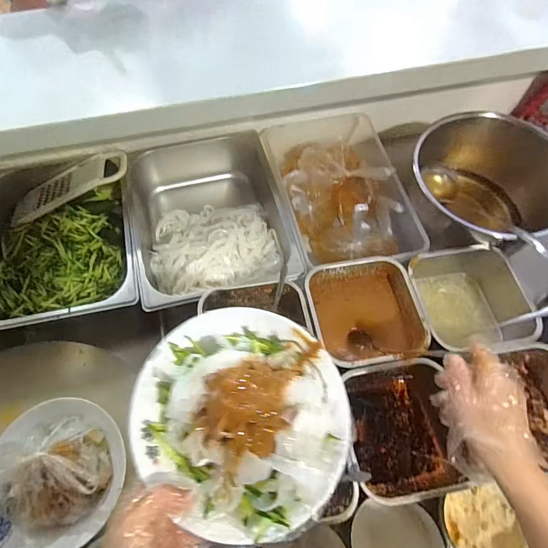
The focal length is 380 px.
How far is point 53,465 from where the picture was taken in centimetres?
46.1

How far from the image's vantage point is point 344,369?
0.534 meters

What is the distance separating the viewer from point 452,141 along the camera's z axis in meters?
0.752

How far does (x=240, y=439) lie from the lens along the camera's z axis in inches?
11.71

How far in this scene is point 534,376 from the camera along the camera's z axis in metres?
0.611

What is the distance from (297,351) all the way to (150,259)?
15.08 inches

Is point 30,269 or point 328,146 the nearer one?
point 30,269

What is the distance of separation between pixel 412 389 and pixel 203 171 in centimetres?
54.8

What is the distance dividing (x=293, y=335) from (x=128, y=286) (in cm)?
33.1

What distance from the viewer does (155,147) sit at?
2.302 feet

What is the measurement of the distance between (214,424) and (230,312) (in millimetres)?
114

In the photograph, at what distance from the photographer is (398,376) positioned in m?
0.611

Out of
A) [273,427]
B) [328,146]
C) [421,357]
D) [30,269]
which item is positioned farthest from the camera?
[328,146]

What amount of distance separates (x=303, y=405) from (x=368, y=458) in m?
0.307

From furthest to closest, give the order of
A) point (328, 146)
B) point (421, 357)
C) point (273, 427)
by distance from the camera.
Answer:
1. point (328, 146)
2. point (421, 357)
3. point (273, 427)

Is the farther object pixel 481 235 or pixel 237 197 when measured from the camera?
pixel 237 197

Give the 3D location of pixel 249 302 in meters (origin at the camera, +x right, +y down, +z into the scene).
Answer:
(-0.044, 0.046, 0.621)

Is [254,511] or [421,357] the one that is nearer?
[254,511]

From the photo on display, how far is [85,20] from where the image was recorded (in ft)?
2.133

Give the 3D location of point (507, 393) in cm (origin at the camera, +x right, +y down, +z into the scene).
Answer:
(23.0, 12.0, 41.3)

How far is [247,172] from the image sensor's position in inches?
30.93

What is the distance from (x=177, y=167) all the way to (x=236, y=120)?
147 millimetres

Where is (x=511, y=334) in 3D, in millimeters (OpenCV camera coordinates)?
(365, 93, 642)
